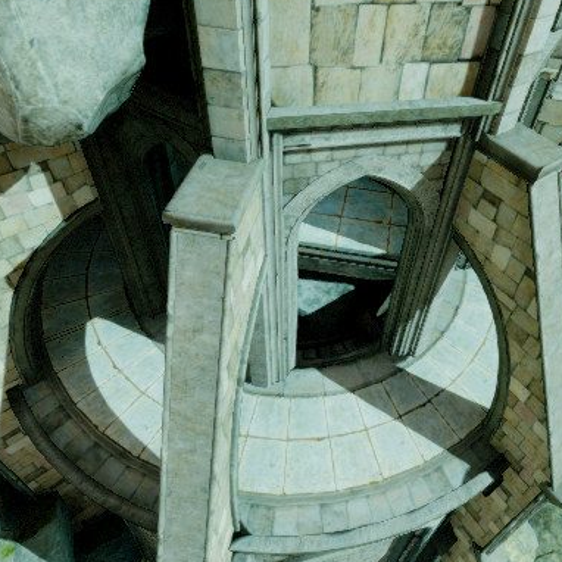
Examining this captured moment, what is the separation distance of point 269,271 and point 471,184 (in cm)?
382

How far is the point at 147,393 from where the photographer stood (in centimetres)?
1158

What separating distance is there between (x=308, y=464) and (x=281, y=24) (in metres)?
8.50

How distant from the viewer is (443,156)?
7281mm

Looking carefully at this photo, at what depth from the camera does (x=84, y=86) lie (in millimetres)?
4613

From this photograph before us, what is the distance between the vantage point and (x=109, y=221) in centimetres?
1042

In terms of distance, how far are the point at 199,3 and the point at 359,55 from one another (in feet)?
7.05

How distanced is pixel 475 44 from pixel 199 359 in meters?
5.70

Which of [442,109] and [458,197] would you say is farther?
[458,197]

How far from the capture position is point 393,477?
10143 millimetres

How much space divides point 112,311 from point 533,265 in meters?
10.2

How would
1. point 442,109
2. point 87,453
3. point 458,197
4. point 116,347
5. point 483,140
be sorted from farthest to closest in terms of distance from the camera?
1. point 116,347
2. point 87,453
3. point 458,197
4. point 483,140
5. point 442,109

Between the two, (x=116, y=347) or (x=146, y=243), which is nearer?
(x=146, y=243)

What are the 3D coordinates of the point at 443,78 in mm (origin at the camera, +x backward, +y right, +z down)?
(-6189, 2344, -2921)

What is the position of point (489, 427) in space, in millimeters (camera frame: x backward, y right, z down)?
(-10276, 4580, 3121)

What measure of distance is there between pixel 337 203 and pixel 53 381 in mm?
9284

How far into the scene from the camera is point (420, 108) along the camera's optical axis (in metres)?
6.15

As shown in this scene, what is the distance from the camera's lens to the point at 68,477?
34.3 feet

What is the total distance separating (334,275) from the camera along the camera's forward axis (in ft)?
50.5

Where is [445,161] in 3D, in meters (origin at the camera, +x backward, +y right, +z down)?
(-7.37, 2.75, -2.02)

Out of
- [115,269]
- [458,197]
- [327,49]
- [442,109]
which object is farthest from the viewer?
[115,269]

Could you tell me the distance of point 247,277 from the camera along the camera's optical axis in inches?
277

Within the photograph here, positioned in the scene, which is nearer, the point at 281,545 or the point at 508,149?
the point at 508,149
